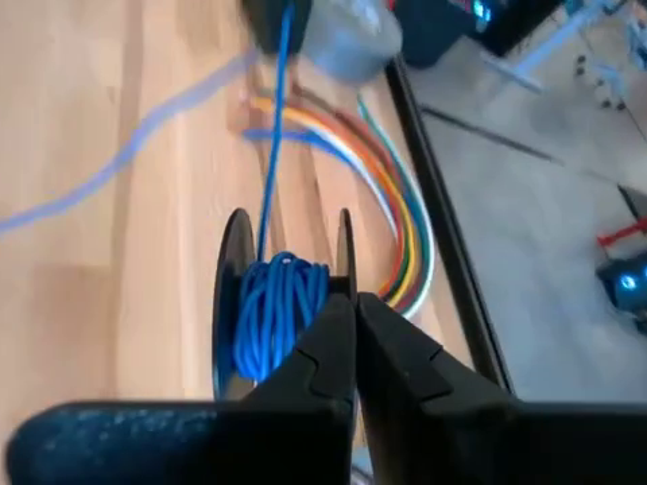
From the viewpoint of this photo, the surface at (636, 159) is 3.83 m away.
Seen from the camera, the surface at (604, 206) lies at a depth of 2.98 m.
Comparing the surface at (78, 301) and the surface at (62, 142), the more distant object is the surface at (62, 142).
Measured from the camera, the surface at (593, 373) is 2.01 m away.
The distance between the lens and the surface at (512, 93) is 3.04 m.
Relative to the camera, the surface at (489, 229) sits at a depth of 2.09 m.
